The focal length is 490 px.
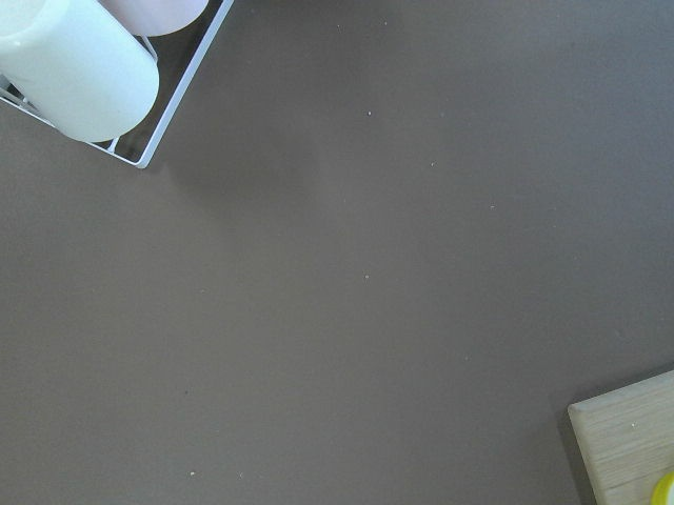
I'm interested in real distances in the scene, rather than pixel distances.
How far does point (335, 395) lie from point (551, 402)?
173mm

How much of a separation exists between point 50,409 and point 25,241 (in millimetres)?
133

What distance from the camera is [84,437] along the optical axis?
379mm

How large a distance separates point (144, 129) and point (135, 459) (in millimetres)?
259

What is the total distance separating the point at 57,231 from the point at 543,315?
394 mm

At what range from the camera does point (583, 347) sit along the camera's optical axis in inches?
15.58

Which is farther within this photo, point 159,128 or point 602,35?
point 602,35

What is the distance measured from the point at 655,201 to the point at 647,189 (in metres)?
0.012

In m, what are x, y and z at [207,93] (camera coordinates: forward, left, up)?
(0.397, 0.105, 0.132)

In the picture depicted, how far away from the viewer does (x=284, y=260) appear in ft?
1.284

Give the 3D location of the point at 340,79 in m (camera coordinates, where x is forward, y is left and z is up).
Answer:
(0.401, -0.003, 0.144)

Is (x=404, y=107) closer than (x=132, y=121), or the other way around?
(x=132, y=121)

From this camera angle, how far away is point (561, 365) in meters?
0.394

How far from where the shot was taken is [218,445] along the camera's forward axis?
1.253 feet

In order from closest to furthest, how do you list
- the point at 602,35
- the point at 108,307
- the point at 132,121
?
the point at 132,121, the point at 108,307, the point at 602,35

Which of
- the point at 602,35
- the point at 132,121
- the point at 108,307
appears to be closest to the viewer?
the point at 132,121

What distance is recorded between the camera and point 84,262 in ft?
1.267

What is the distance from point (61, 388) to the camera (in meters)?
0.380

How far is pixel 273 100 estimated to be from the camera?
398 mm

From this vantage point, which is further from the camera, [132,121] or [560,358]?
[560,358]

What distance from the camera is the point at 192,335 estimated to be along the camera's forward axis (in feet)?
1.266

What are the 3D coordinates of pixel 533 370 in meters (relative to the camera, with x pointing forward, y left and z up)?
(0.393, -0.157, -0.093)

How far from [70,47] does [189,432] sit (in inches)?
11.00
